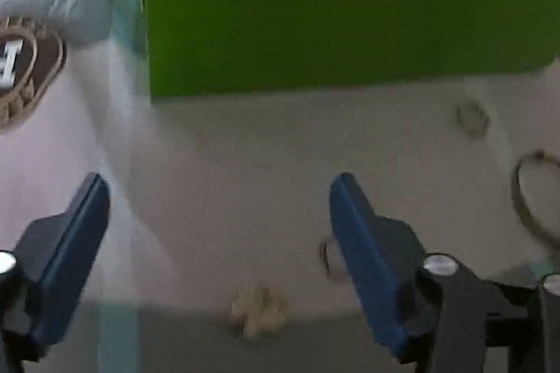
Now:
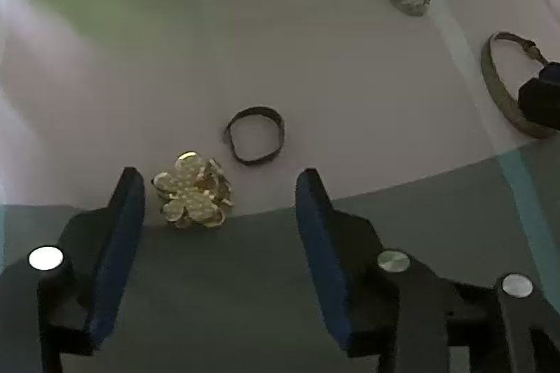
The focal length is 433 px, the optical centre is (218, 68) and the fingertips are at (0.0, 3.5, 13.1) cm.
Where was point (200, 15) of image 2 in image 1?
[300, 139]
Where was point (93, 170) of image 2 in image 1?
[214, 282]
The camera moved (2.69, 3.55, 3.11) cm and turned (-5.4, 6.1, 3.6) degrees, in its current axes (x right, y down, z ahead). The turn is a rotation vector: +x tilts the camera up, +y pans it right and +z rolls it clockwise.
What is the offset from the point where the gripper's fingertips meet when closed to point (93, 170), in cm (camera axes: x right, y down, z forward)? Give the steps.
In image 1: (214, 282)
Lens distortion: too large to triangulate
Estimated depth ≈ 13.1 cm
Right of the camera ≈ -4.0 cm
Down from the camera ≈ 3.2 cm
From the fingertips = (right, down, depth) - fingertips = (-4.0, 3.2, 13.1) - (0.0, 3.5, 13.1) = (-4.0, -0.3, 0.0) cm
Between the fingers? maybe
